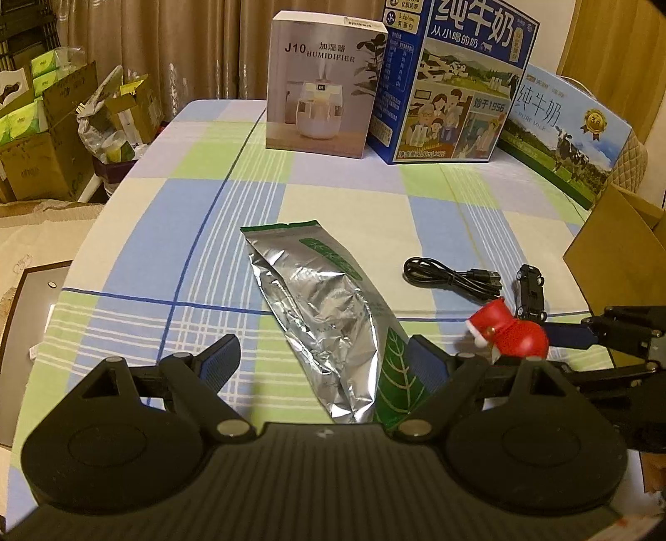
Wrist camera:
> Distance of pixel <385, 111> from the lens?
0.373 m
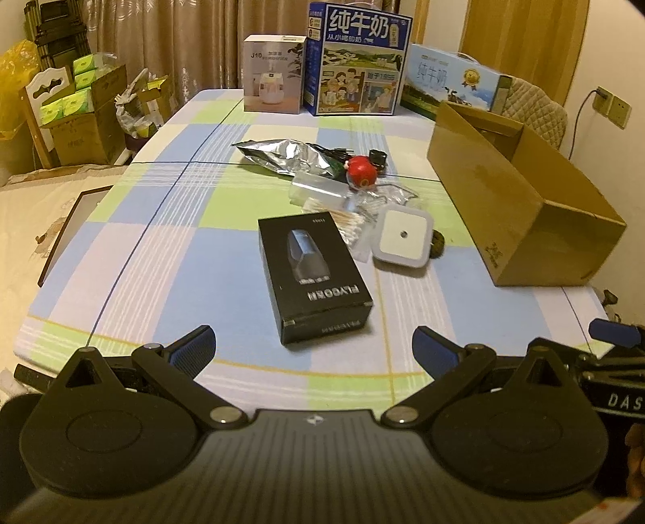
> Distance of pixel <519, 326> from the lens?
0.284 m
